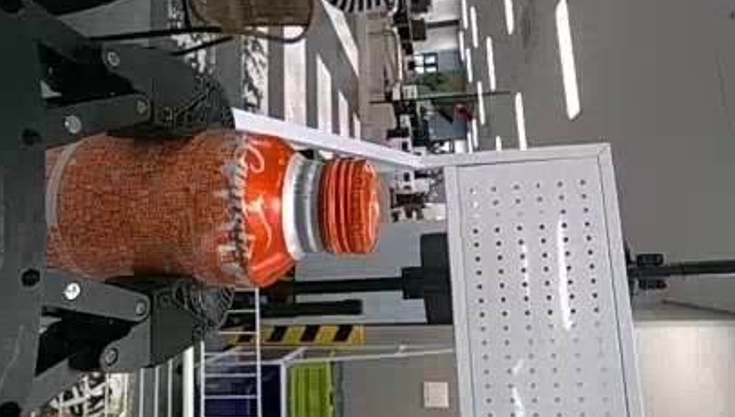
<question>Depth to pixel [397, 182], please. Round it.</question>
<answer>842 cm.</answer>
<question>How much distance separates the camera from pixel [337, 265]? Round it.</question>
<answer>212 cm.</answer>
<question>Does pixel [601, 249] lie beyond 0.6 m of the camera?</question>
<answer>No.</answer>
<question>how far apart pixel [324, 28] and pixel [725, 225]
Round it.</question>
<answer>434 cm.</answer>
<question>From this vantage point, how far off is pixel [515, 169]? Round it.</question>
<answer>46 cm.</answer>
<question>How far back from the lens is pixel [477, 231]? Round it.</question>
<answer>46 cm.</answer>
